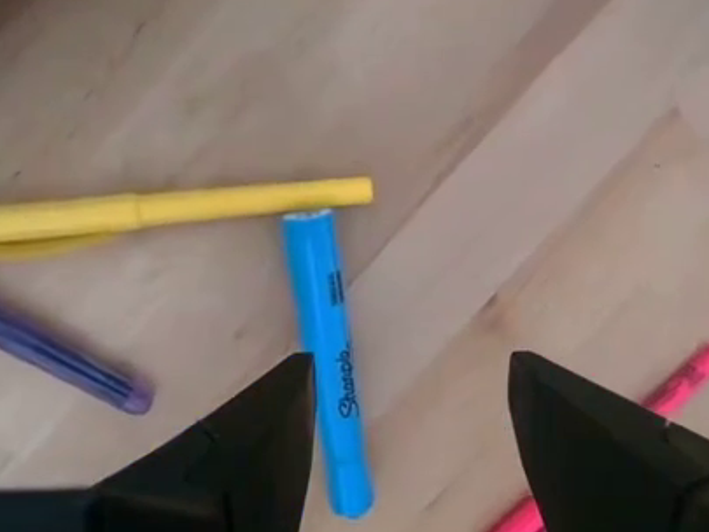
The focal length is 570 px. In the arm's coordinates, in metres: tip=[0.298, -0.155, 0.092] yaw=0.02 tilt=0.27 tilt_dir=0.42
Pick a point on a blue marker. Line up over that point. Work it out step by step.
Blue marker: at (308, 226)
Spot straight below the gripper: (333, 282)
Gap right in the image ~ -0.008 m
Gap up in the image ~ 0.018 m
Image right, in the arm's axes = (cos(yaw), sin(yaw)) = (cos(0.02), sin(0.02)) = (1.000, 0.020)
Image up, in the arm's axes = (-sin(yaw), cos(yaw)) = (-0.020, 1.000)
Move = gap right * image right + gap up * image up = -0.008 * (1.000, 0.020) + 0.018 * (-0.020, 1.000) = (-0.008, 0.018) m
Goal = tip + move = (0.298, -0.155) + (-0.008, 0.018) = (0.290, -0.137) m
Length of the move = sqrt((-0.008)**2 + 0.018**2) = 0.01970 m
Lined up before moving (within 0.02 m)? 0.01970 < 0.02, so yes
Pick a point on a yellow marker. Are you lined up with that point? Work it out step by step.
Yellow marker: at (39, 228)
Spot straight below the gripper: (333, 282)
Gap right in the image ~ -0.090 m
Gap up in the image ~ 0.020 m
Image right, in the arm's axes = (cos(yaw), sin(yaw)) = (cos(0.02), sin(0.02)) = (1.000, 0.020)
Image up, in the arm's axes = (-sin(yaw), cos(yaw)) = (-0.020, 1.000)
Move = gap right * image right + gap up * image up = -0.090 * (1.000, 0.020) + 0.020 * (-0.020, 1.000) = (-0.090, 0.018) m
Goal = tip + move = (0.298, -0.155) + (-0.090, 0.018) = (0.208, -0.137) m
Length of the move = sqrt((-0.090)**2 + 0.018**2) = 0.092 m
Lined up (within 0.02 m)? 0.092 >= 0.02, so no
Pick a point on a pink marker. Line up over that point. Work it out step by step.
Pink marker: at (519, 531)
Spot straight below the gripper: (333, 282)
Gap right in the image ~ 0.084 m
Gap up in the image ~ -0.123 m
Image right, in the arm's axes = (cos(yaw), sin(yaw)) = (cos(0.02), sin(0.02)) = (1.000, 0.020)
Image up, in the arm's axes = (-sin(yaw), cos(yaw)) = (-0.020, 1.000)
Move = gap right * image right + gap up * image up = 0.084 * (1.000, 0.020) + (-0.123) * (-0.020, 1.000) = (0.086, -0.121) m
Goal = tip + move = (0.298, -0.155) + (0.086, -0.121) = (0.384, -0.276) m
Length of the move = sqrt(0.086**2 + (-0.121)**2) = 0.148 m
Lined up before moving (within 0.02 m)? 0.148 >= 0.02, so no
